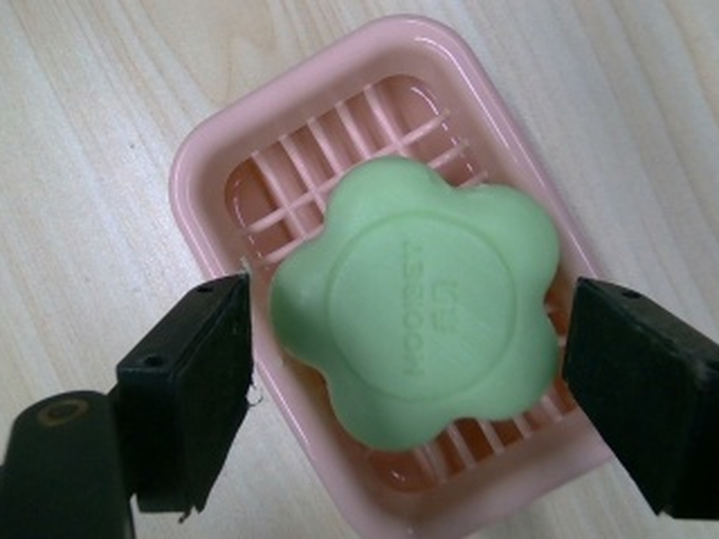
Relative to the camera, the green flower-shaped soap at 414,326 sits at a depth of 10.0 cm.
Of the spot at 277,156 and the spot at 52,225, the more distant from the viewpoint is the spot at 52,225.
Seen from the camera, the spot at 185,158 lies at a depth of 12.1 cm.
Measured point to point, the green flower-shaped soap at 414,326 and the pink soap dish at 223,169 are 6.3 cm apart.
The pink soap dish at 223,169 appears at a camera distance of 12.3 cm.
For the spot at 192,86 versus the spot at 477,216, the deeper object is the spot at 192,86.
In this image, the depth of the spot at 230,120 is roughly 12.0 cm.
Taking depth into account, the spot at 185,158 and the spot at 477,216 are 7.2 cm apart.
